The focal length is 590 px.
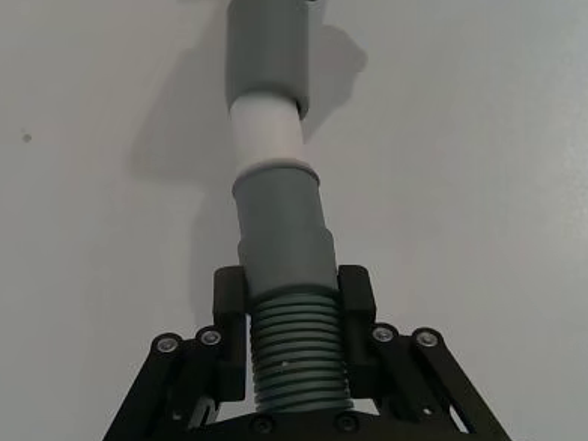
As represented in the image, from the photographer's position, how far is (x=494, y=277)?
0.809ft

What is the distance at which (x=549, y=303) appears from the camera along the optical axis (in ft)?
0.79

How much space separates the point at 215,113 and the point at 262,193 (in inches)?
5.79

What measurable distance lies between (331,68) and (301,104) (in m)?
0.13

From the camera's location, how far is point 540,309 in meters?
0.24

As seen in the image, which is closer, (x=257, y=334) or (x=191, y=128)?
(x=257, y=334)

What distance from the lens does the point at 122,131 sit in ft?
0.98

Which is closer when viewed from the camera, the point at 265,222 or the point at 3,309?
the point at 265,222

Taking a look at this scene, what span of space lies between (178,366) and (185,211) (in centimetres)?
14.1

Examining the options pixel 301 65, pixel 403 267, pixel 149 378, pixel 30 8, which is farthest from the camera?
pixel 30 8

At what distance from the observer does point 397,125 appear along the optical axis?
11.27 inches

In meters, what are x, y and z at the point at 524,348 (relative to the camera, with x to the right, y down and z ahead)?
(0.089, 0.049, 0.232)

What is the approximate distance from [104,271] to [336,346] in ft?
0.49

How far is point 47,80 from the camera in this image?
0.32m

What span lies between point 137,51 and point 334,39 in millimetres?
109

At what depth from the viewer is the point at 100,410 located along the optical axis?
235 millimetres

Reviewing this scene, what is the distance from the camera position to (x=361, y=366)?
0.14 metres

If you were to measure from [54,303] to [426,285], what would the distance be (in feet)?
0.53

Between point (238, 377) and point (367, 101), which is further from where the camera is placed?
point (367, 101)

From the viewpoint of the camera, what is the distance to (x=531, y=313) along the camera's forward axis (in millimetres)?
238

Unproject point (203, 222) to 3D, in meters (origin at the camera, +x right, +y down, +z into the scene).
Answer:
(-0.042, 0.001, 0.271)

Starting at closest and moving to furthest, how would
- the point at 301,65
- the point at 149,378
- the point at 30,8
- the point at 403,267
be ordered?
the point at 149,378 < the point at 301,65 < the point at 403,267 < the point at 30,8

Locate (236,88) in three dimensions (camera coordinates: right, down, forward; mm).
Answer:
(-18, -41, 181)
